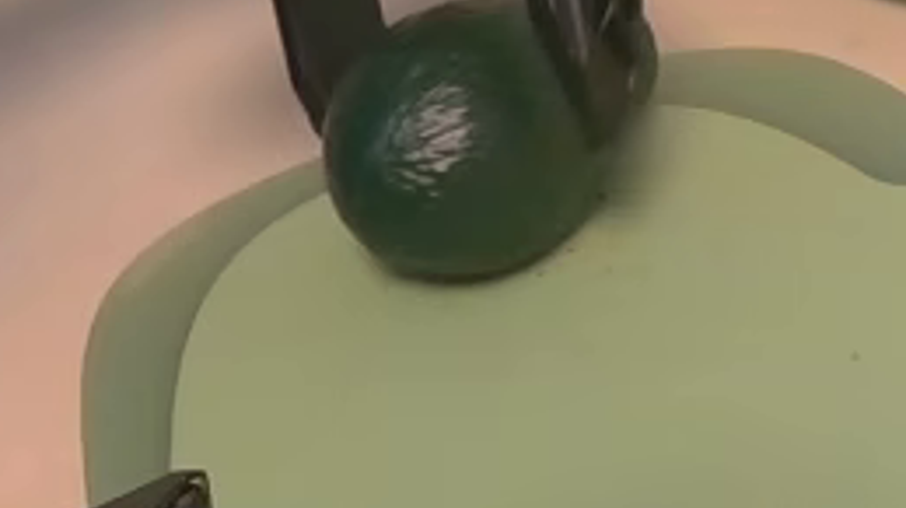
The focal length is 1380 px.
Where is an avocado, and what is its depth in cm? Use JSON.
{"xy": [466, 169], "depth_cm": 31.0}
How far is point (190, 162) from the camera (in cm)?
39.9
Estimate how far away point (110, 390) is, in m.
0.33
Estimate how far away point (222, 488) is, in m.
0.29
